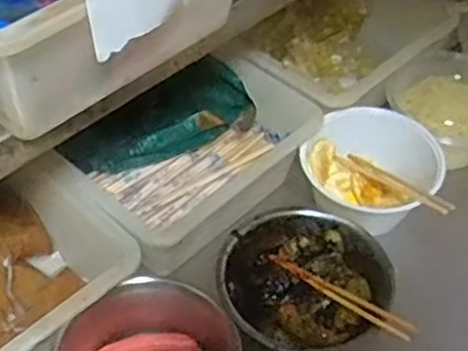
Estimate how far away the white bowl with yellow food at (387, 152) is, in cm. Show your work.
Opposite edges: (328, 113), (435, 194)
Physical span ~ 16.3 cm
Span in pixels = sqrt((435 - 328)**2 + (194 - 113)**2) = 134 px
Focal length ~ 710 px
Distance from the camera = focal length * physical span / span in pixels = 710 * 16.3 / 134 = 86.4 cm
